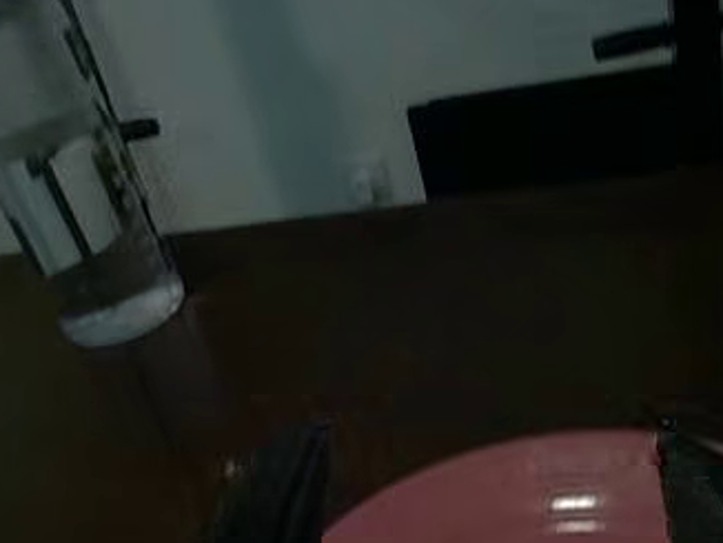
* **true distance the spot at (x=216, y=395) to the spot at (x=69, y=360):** 4.9 inches
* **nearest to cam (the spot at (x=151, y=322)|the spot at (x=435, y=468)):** the spot at (x=435, y=468)
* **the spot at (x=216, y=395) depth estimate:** 17.4 inches
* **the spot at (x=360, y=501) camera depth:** 13.4 inches
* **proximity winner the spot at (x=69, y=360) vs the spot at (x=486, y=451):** the spot at (x=486, y=451)
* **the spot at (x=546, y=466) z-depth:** 12.1 inches
